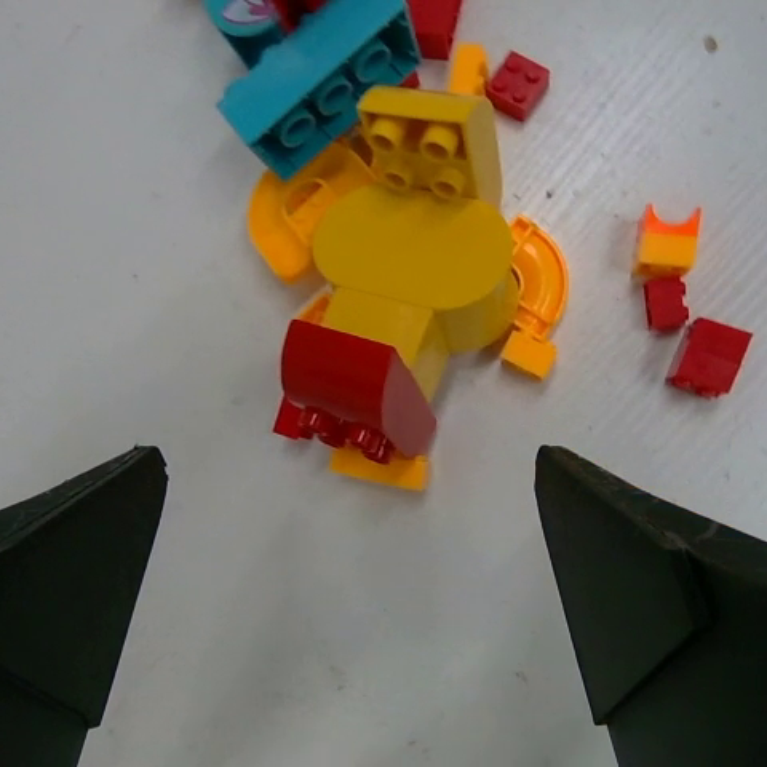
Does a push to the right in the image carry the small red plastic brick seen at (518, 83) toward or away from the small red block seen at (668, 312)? toward
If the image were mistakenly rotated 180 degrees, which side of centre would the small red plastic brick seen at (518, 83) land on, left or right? left
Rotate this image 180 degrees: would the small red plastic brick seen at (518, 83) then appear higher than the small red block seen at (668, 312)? no
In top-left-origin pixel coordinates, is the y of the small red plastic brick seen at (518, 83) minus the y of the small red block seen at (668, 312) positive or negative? negative
